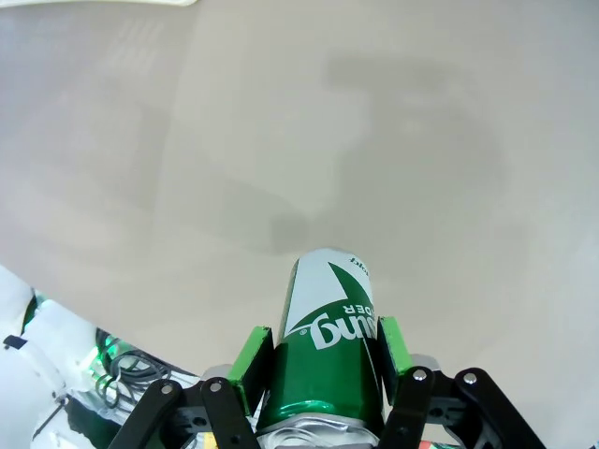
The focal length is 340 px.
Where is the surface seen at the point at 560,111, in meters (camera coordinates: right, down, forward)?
(0.186, -0.089, 0.185)

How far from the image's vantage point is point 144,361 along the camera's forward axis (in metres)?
0.47

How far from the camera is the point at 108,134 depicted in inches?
9.52

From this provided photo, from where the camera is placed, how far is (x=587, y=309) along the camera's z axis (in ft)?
0.80

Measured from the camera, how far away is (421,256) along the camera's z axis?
0.25m

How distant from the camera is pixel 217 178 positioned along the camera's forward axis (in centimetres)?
24.5

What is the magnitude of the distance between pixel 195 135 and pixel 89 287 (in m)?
0.21

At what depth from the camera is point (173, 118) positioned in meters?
0.23

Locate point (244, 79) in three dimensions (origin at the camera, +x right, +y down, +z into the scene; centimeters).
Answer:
(-4.1, -10.5, 21.4)

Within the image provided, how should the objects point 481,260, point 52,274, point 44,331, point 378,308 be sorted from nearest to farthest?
point 481,260, point 378,308, point 52,274, point 44,331

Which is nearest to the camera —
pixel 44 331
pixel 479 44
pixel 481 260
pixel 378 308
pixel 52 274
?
pixel 479 44

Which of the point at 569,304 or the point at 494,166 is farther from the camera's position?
the point at 569,304

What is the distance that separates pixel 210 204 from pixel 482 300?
0.24 metres

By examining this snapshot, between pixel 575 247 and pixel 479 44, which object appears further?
pixel 575 247

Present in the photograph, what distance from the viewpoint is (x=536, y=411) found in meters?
0.31

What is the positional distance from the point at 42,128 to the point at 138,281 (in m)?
0.18

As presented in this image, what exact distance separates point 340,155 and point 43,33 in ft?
0.99

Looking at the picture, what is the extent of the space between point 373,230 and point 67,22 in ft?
1.05

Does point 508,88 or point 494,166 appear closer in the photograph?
point 508,88

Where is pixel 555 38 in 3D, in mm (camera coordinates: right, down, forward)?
(179, -139, 164)

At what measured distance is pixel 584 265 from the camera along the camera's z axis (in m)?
0.23

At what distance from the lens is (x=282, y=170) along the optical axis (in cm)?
23.6

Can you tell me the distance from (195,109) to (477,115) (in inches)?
7.83
